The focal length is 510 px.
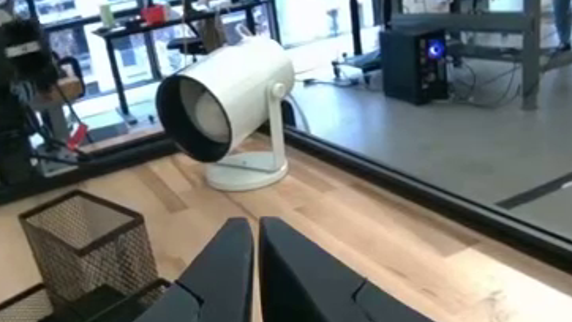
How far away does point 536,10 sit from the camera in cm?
313.4

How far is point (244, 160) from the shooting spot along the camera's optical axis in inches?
25.84

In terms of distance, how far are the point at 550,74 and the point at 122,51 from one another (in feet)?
10.612

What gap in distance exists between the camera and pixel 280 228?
0.100 m

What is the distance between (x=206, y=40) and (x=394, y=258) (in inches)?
158.80

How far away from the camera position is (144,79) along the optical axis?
4268mm

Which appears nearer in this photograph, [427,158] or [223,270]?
[223,270]

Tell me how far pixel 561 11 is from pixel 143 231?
3729mm

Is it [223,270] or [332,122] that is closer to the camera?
[223,270]

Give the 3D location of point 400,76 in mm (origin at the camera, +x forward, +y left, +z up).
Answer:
(3671, -771, 583)

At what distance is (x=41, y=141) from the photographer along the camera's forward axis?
29.73 inches

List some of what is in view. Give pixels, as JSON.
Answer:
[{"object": "table", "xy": [256, 247]}]

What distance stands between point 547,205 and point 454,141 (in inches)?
33.07

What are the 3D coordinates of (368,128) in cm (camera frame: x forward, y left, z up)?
(339.5, -51.6, 20.9)

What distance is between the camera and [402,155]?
2904 millimetres

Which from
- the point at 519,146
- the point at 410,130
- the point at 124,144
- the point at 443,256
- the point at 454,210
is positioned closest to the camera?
the point at 443,256

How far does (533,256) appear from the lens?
16.67 inches

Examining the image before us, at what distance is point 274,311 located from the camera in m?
0.090
